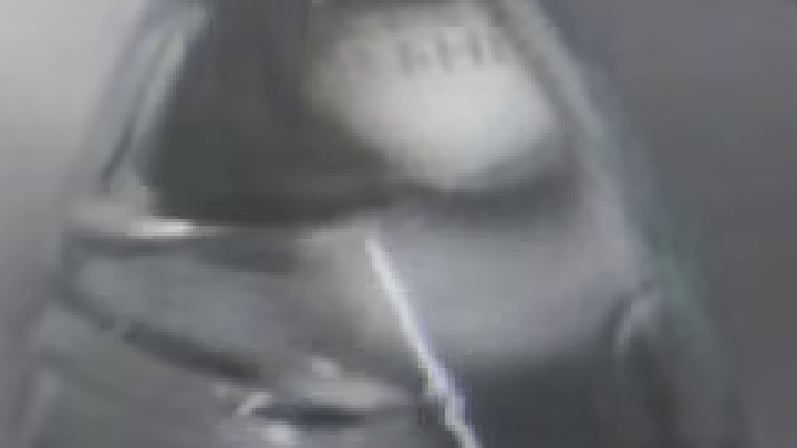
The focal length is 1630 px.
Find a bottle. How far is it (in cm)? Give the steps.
Pixel: (323, 316)
Edges: (54, 278), (689, 278)
Size in pixels = 689 - 54 = 635 px
Physical size ≈ 5.8 cm
Depth = focal length * physical size / size in pixels = 1630 * 5.8 / 635 = 14.9 cm
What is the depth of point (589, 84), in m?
0.148
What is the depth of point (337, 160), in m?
0.141
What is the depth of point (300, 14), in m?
0.143
